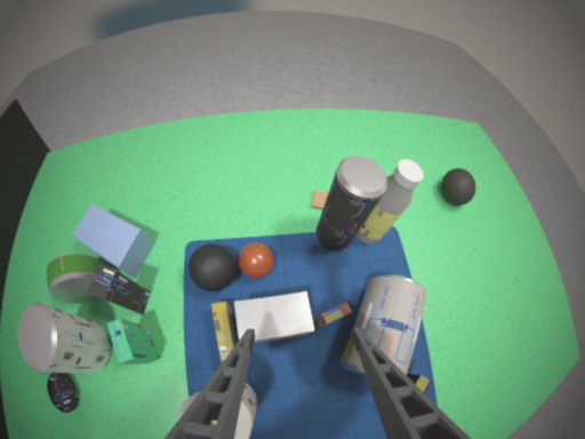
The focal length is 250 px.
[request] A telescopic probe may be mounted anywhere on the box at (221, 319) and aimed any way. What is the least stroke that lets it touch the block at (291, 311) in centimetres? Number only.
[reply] 1
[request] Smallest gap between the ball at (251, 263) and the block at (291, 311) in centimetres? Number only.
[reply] 3
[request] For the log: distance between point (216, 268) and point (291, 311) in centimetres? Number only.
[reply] 9
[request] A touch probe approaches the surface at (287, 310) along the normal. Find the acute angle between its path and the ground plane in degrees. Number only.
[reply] 90
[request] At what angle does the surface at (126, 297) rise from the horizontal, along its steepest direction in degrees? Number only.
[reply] 90
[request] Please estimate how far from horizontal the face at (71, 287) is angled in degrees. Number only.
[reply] 90
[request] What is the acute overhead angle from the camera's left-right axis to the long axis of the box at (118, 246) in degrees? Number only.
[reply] 19
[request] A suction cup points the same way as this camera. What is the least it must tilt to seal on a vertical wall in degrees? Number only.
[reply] 60
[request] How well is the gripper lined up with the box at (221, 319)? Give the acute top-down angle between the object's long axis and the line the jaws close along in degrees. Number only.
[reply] 77
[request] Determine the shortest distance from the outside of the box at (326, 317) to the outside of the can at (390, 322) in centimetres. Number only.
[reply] 2
